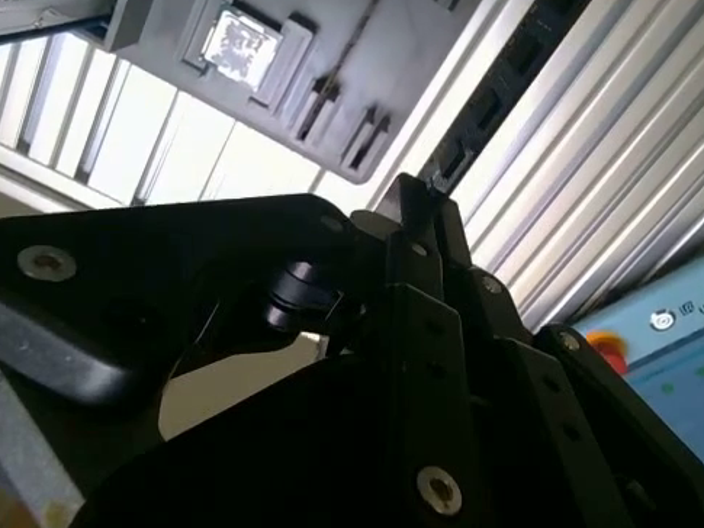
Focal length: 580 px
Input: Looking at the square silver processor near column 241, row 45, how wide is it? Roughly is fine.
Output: about 0.04 meters
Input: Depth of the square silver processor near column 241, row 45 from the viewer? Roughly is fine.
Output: about 0.32 meters
